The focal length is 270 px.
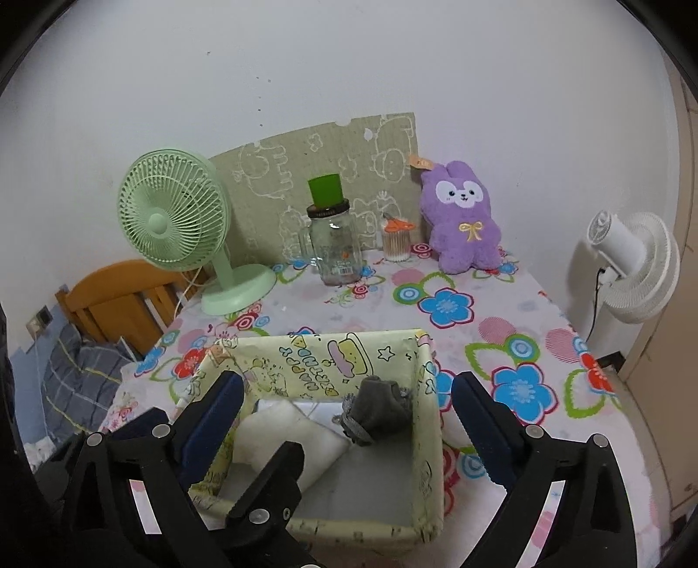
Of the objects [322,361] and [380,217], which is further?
[380,217]

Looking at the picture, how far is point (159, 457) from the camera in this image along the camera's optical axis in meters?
0.052

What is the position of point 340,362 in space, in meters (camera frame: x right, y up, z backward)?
(-0.005, -0.053, -0.222)

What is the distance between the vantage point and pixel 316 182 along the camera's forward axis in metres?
0.390

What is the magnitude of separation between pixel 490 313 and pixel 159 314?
33.77 inches

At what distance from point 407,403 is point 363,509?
9.8cm

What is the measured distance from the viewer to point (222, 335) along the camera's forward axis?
411 mm

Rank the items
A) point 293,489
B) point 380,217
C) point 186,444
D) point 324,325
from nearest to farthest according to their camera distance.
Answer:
point 186,444, point 293,489, point 324,325, point 380,217

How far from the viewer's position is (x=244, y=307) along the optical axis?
0.471 meters

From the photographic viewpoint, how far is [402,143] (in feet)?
1.489

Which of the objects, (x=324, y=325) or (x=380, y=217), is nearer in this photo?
(x=324, y=325)

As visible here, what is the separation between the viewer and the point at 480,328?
0.317 meters

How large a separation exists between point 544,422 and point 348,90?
587mm

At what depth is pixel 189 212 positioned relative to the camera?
32.7 cm

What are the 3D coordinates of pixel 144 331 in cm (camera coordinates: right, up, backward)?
(-70.7, -11.2, -73.8)

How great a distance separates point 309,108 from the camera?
0.420 meters

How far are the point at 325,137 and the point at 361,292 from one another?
1.021 feet

